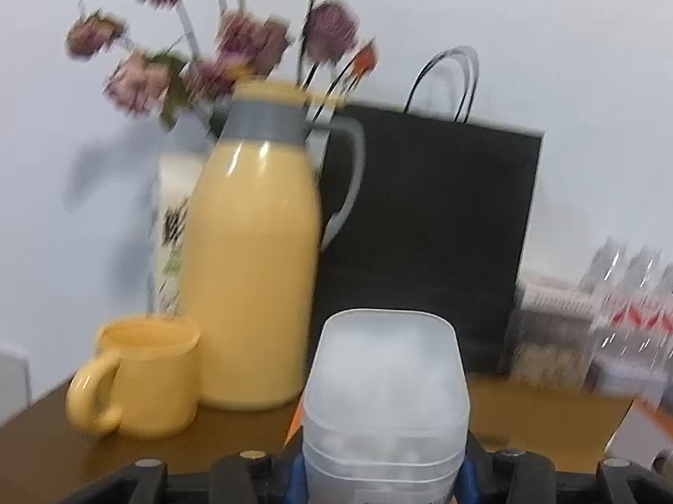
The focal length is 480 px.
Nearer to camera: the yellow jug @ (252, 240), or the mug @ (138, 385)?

mug

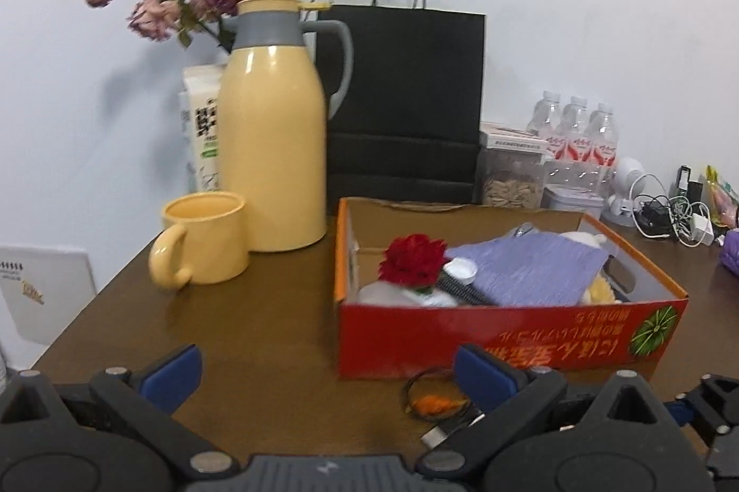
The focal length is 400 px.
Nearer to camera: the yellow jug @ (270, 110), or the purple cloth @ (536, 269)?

purple cloth

